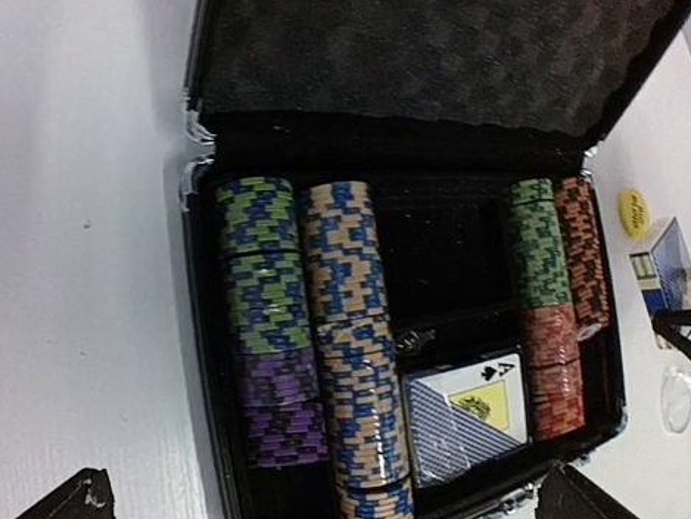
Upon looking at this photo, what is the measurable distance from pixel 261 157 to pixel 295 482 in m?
0.168

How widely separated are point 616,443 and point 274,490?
311 mm

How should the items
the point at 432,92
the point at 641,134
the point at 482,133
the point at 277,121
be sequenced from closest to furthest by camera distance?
the point at 277,121
the point at 432,92
the point at 482,133
the point at 641,134

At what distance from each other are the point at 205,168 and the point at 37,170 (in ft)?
0.306

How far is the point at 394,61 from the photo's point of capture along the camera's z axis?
24.2cm

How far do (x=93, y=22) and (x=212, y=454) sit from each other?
9.72 inches

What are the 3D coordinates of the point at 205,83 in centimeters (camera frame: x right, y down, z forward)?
(-6.2, -7.9, 20.9)

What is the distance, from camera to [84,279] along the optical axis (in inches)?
8.95

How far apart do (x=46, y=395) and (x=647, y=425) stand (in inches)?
19.10

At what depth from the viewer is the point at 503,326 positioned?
1.022ft

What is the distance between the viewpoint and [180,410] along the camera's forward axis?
0.238 m

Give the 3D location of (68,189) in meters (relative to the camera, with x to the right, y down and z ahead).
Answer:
(-0.142, -0.035, 0.229)

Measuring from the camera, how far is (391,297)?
292mm

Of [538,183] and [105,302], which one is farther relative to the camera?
[538,183]

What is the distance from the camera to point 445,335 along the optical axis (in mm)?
301

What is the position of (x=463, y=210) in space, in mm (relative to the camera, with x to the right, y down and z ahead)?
(78, -33, 327)

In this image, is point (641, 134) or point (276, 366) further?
point (641, 134)

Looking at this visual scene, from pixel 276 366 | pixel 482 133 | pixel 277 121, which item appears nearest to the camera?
pixel 276 366

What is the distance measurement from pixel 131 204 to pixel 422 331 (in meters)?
0.180

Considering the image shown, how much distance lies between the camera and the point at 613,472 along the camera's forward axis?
37.4cm

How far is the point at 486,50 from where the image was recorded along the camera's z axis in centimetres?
25.3

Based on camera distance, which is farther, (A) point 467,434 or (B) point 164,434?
(A) point 467,434

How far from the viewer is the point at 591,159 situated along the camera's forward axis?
41.6cm
